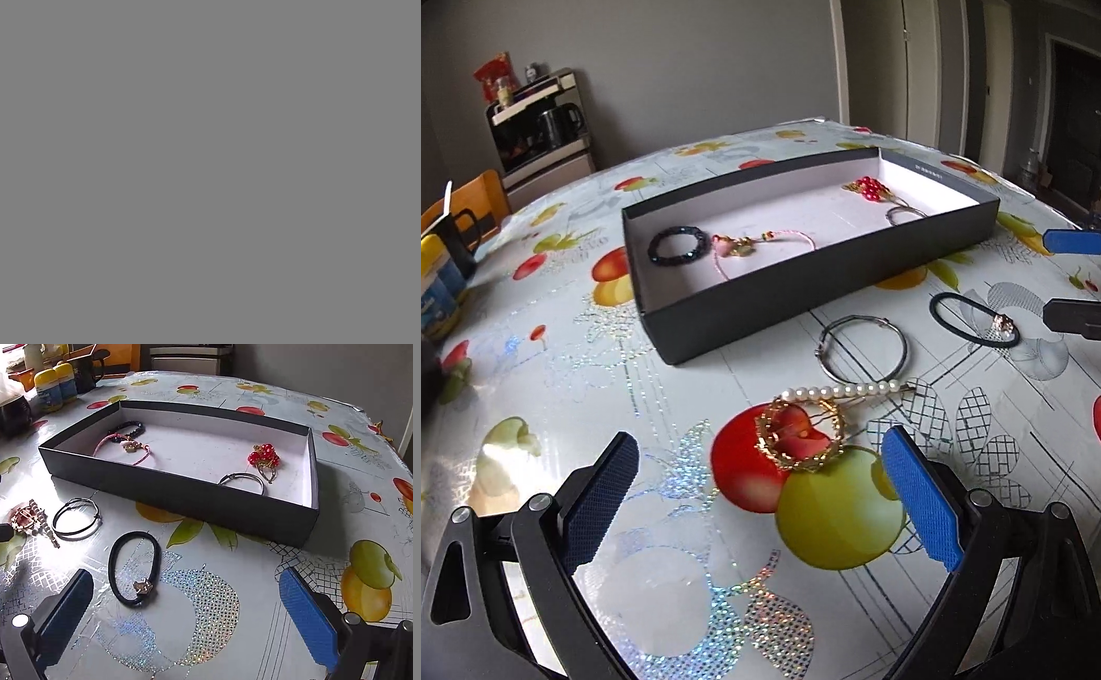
[request] How far from the spot at pixel <114, 406> is the spot at pixel <29, 547>? Use meters.
[reply] Approx. 0.252 meters
[request] How far from the spot at pixel <212, 468> is the spot at pixel <369, 610>? Use meters.
[reply] Approx. 0.205 meters
[request] How far from the spot at pixel <32, 434> is the spot at pixel <162, 611>? Use meters.
[reply] Approx. 0.434 meters
[request] Compare the depth of the spot at pixel <29, 547> and the spot at pixel <162, 611>; which is closer to the camera?
[reply] The spot at pixel <162, 611>
[request] I'd like the distance from the camera to the spot at pixel <212, 468>. Use meters.
[reply] Approx. 0.247 meters
[request] Less than 0.2 meters from the camera: is that where the spot at pixel <83, 595> is?
[reply] Yes
